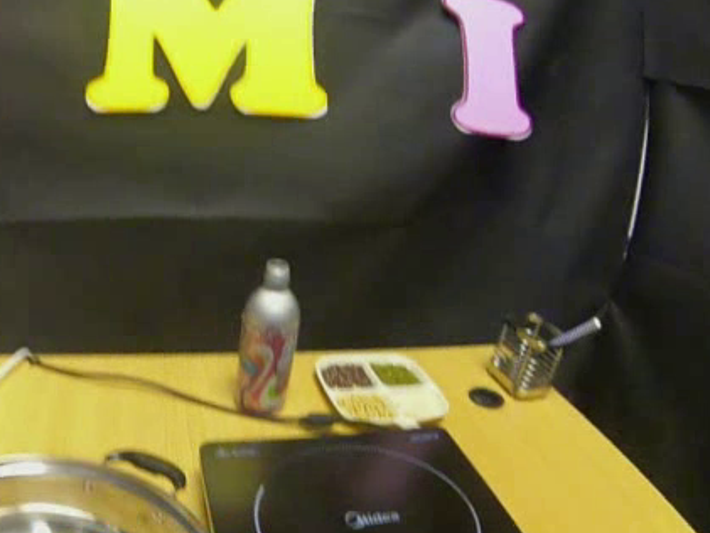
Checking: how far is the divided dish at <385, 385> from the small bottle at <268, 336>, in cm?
They're about 19.1 cm apart.
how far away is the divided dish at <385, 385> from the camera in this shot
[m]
That's 0.644 m.
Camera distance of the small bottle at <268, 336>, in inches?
It's 20.7 in away.
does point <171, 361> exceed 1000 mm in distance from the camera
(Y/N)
N
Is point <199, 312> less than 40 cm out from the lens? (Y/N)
N
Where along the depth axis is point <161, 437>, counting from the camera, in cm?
The depth is 47.2 cm.
